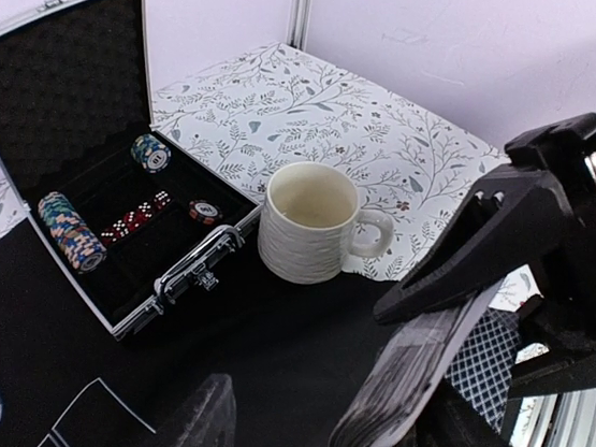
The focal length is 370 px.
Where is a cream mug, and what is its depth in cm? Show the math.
Pixel: (311, 212)
Edge pixels: (273, 272), (355, 185)
Apparent span = √((355 - 273)² + (272 - 185)²) = 120 px
Physical span ≈ 11.8 cm
Depth = focal length · physical span / apparent span = 370 · 11.8 / 120 = 36.4 cm
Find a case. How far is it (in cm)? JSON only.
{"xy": [68, 99], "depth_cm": 31.7}
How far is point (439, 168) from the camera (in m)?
0.535
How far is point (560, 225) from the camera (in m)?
0.093
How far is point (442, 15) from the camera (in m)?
0.587
